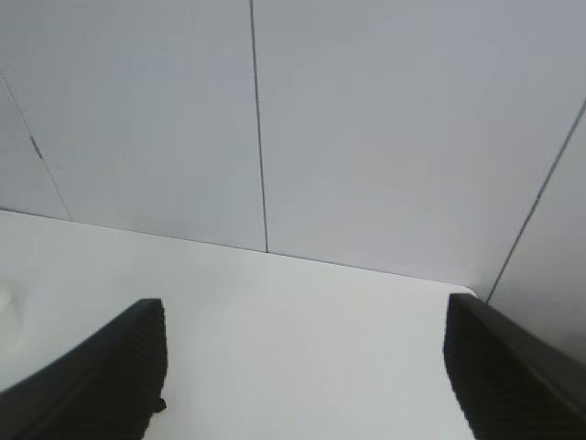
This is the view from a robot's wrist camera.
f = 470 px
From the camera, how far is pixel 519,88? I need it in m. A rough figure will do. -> 0.55 m
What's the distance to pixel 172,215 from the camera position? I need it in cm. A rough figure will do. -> 84 cm
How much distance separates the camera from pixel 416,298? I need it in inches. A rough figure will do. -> 31 in
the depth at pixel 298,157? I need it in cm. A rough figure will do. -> 68 cm
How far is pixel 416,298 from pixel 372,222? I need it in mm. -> 169 mm
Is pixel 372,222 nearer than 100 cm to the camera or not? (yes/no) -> yes
